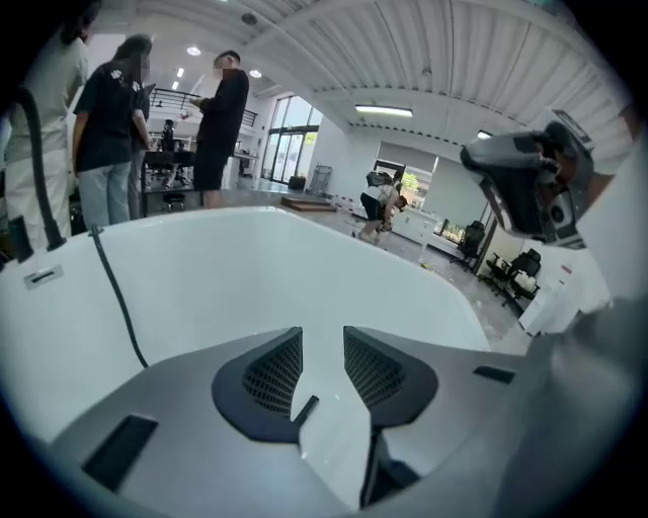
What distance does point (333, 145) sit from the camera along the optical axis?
14.334ft

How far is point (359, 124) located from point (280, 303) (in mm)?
5403

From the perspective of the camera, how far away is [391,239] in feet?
10.667

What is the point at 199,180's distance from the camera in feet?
2.770

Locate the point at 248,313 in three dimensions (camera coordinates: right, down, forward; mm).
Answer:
(-304, 231, 558)

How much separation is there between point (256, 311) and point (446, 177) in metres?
4.956

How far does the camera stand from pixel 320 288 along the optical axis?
523 mm

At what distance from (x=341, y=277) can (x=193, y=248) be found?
45.2cm

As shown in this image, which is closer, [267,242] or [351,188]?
[267,242]

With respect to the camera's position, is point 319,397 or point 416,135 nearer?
point 319,397

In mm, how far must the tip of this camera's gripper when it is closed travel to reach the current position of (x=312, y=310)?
450

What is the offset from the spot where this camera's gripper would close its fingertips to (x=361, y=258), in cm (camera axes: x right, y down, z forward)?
(10.9, -4.6, 35.4)

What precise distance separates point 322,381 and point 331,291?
322mm

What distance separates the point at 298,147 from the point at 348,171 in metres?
2.480

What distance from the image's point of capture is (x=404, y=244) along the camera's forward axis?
319.5 cm

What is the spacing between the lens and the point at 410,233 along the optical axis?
3.220 meters

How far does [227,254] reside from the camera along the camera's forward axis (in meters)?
0.455

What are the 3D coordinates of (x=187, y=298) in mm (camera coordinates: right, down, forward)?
(-404, 128, 355)

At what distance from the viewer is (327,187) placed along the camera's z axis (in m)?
4.868

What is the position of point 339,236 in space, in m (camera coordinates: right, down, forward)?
(0.050, -0.064, 0.488)

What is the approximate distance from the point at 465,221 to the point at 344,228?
11.089ft

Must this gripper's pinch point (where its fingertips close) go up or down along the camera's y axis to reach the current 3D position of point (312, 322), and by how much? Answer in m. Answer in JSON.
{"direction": "down", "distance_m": 0.189}

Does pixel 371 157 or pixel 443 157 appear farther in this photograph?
pixel 371 157

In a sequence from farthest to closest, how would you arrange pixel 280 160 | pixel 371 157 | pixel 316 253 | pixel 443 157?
pixel 280 160
pixel 371 157
pixel 443 157
pixel 316 253

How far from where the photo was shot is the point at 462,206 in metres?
3.146

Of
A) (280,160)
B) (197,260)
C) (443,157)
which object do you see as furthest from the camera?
(280,160)

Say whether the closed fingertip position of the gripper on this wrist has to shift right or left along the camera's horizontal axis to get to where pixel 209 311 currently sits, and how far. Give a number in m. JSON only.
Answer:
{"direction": "left", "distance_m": 0.394}
